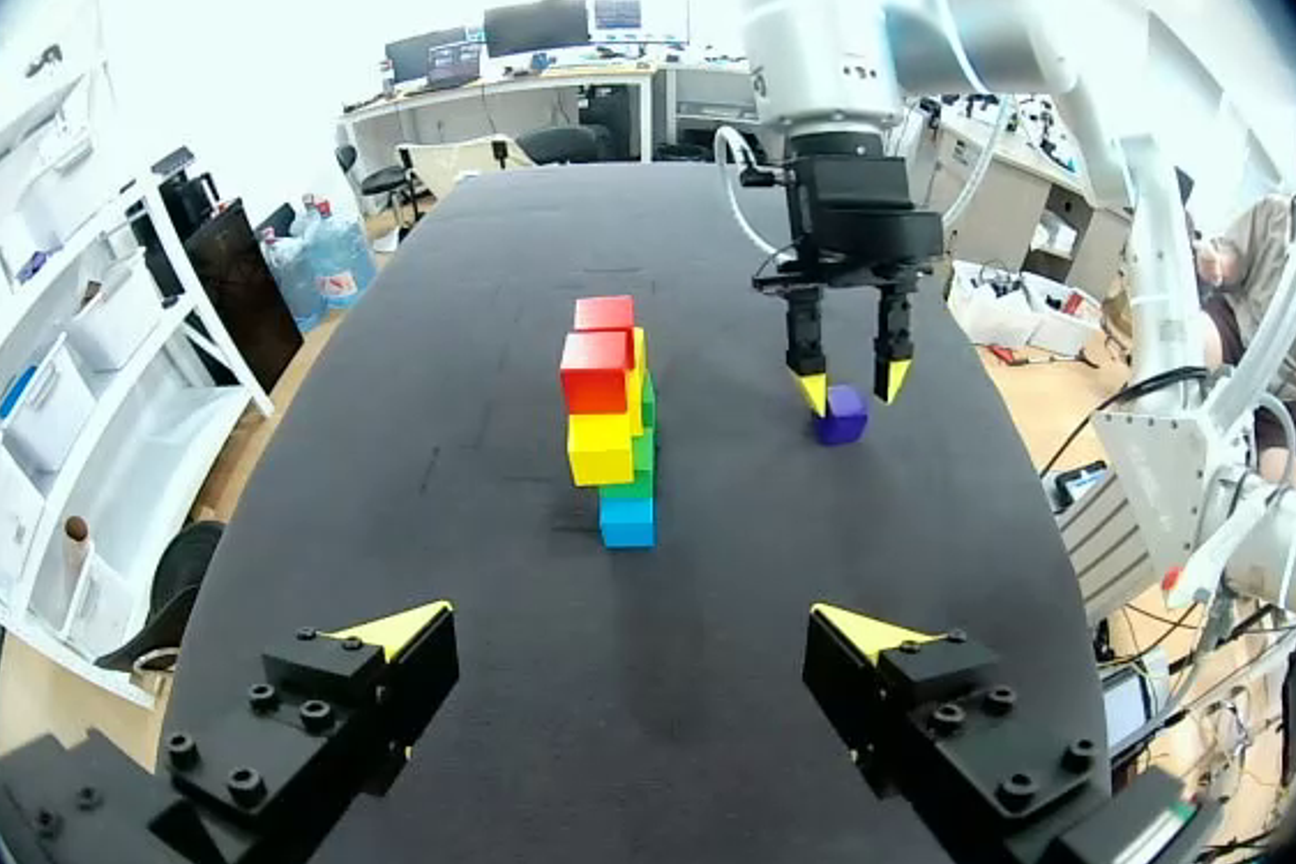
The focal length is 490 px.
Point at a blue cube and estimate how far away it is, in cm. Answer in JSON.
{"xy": [623, 514], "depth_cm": 27.3}
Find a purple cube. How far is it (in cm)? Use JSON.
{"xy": [845, 422], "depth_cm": 32.0}
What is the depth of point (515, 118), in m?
2.508
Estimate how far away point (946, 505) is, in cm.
29.7
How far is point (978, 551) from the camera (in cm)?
27.1
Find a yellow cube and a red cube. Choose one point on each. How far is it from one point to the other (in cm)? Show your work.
Yellow cube: pixel (598, 441), depth ≈ 23.2 cm
Red cube: pixel (598, 355), depth ≈ 22.9 cm
Offset in the image plane ≈ 4.1 cm
Depth offset = 23.2 − 22.9 = 0.3 cm
Distance = √(offset in the image plane² + depth offset²) = √(4.1² + 0.3²) = 4.1 cm
